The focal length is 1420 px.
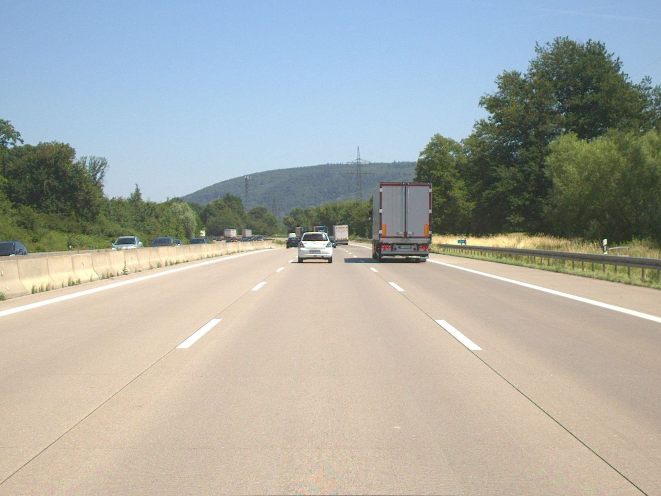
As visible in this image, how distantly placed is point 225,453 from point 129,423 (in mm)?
1669

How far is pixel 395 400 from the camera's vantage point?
496 inches

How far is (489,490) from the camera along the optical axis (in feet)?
27.3

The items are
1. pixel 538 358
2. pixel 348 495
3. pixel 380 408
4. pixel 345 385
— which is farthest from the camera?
pixel 538 358

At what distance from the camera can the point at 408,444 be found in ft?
32.6

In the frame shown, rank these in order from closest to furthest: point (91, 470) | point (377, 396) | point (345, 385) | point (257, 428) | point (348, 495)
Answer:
point (348, 495) < point (91, 470) < point (257, 428) < point (377, 396) < point (345, 385)

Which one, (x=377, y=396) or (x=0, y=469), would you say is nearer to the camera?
(x=0, y=469)

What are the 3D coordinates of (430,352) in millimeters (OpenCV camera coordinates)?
(1234, 1288, 17494)

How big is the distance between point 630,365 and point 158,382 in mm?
5394

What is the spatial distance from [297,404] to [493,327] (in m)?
10.0

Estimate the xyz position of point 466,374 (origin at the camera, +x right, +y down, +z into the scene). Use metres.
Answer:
(1.43, 1.32, 14.90)

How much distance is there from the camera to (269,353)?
17.3 m

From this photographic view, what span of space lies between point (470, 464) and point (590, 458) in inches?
37.0

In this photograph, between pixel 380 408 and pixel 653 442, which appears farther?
pixel 380 408

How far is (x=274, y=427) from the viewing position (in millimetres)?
10873

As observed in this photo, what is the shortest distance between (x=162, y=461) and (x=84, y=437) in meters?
1.28

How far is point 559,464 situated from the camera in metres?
9.21

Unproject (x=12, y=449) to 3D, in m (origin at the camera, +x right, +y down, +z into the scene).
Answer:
(-2.18, 1.38, 9.74)

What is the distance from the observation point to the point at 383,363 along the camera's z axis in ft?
52.7

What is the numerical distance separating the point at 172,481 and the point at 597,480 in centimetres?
257

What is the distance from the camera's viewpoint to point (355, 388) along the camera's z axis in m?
13.7

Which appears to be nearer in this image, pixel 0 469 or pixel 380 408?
pixel 0 469

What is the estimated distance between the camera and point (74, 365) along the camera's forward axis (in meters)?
15.8
